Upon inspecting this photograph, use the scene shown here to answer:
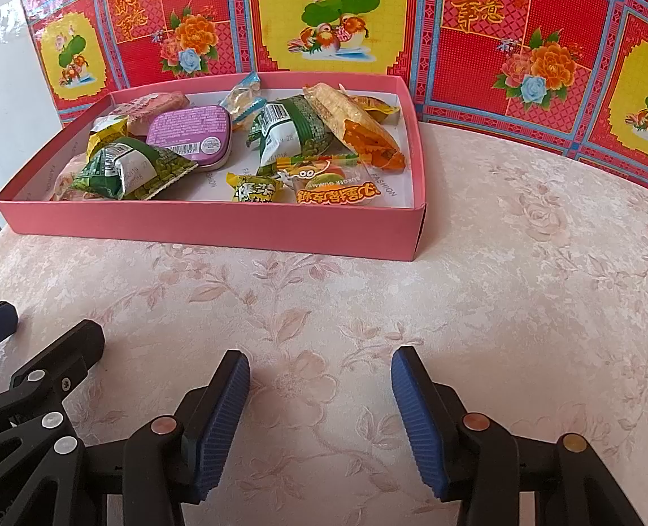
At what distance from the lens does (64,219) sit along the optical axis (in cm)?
16.2

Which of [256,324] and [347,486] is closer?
[347,486]

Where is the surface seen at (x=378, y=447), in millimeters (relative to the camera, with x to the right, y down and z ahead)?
(19, 63, 105)

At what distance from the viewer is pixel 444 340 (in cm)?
13.2

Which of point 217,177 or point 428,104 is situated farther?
point 428,104

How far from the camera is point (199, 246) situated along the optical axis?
0.167 meters

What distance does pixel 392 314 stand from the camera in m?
0.141

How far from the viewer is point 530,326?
133mm

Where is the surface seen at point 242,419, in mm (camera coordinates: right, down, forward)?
(-29, 55, 112)

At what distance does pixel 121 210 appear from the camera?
0.150 metres

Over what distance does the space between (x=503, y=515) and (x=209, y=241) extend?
0.158 meters

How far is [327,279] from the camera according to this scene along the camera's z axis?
0.503 ft

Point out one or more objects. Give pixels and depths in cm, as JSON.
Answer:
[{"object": "shallow pink box", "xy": [208, 228], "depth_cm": 15.5}, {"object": "table", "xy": [547, 285], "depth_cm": 14.8}, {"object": "purple tin", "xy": [188, 130], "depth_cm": 20.0}, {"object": "orange-and-yellow wafer pack", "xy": [358, 127], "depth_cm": 17.2}]

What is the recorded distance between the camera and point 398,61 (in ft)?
0.760

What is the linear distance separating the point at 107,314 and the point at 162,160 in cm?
9.2

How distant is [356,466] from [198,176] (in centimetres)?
18.5

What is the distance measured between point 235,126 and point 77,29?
0.798 ft
